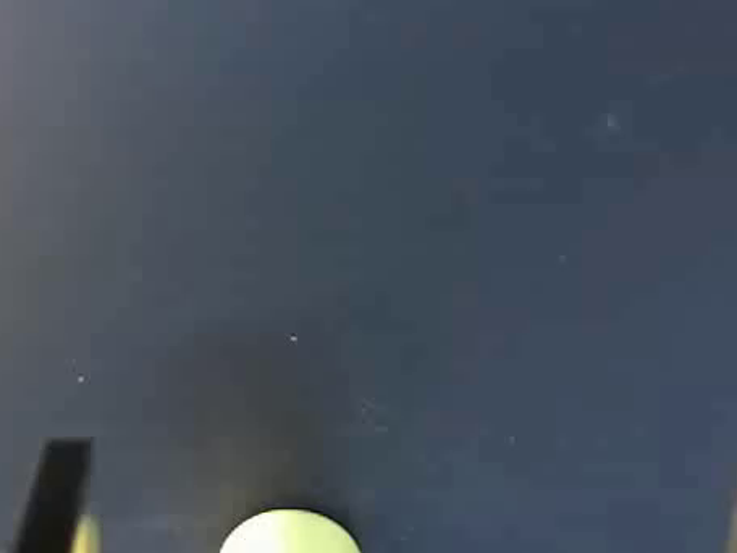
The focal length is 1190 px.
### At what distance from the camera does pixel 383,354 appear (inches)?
25.8 inches

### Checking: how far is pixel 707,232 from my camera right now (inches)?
25.1 inches

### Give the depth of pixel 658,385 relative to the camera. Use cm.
67.6 centimetres

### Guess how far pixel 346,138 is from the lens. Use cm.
60.0 centimetres

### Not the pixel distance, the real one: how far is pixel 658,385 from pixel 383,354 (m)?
0.151 metres

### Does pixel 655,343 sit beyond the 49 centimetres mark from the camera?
yes

